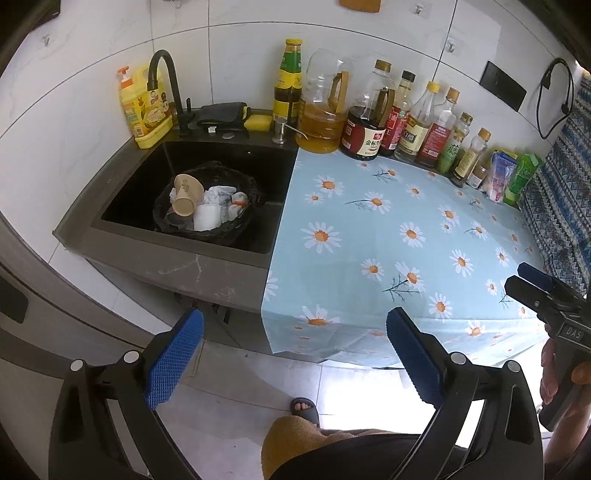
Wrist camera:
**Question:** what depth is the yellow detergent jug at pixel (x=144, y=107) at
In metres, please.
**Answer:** 0.410 m

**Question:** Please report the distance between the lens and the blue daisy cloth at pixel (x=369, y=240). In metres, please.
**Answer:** 0.389 m

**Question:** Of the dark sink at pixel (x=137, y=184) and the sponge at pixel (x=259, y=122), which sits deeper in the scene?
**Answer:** the sponge

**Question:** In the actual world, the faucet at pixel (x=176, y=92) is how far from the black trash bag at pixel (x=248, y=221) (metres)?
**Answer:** 0.396 m

